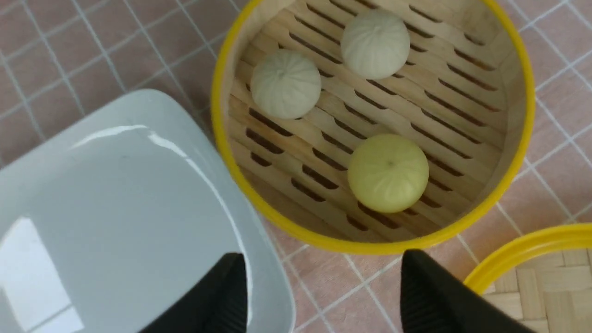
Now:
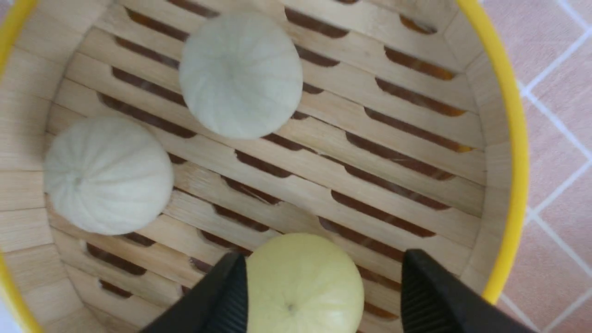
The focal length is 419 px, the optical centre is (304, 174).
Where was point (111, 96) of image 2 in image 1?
[285, 46]
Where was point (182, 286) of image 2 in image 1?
[303, 165]
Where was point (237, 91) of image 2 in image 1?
[376, 45]
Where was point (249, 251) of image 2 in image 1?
[351, 150]
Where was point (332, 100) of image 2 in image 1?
[419, 70]
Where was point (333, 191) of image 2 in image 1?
[411, 122]
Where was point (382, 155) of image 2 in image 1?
[445, 107]
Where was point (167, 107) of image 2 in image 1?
[318, 58]
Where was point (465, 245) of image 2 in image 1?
[490, 164]
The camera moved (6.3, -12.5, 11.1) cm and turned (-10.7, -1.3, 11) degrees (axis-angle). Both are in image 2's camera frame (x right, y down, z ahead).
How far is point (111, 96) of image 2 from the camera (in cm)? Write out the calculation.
Match in image 1: (285, 46)
Lens distortion: small
With the camera's turn undone = (285, 46) rotated by (10.7, 1.3, -11) degrees = (260, -39)
Shift in x = 260 - 111 = 149 px
Pixels from centre = 260 - 304 = -44 px
Depth = (focal length × move right - pixels from centre × move ahead) / shift = (419 × 6.3 - (-44) × 11.1) / 149 = (2639.7 - (-488.4)) / 149 = 3128.1 / 149 = 21.0 cm
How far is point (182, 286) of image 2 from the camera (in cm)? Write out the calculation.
Match in image 1: (303, 165)
Lens distortion: small
With the camera's turn undone = (303, 165) rotated by (10.7, 1.3, -11) degrees = (303, 85)
Shift in y = 85 - 286 = -201 px
Pixels from centre = 85 - 174 = -89 px
Depth = (focal length × move down - pixels from centre × move ahead) / shift = (419 × (-12.5) - (-89) × 11.1) / (-201) = (-5237.5 - (-987.9)) / (-201) = -4249.6 / (-201) = 21.1 cm
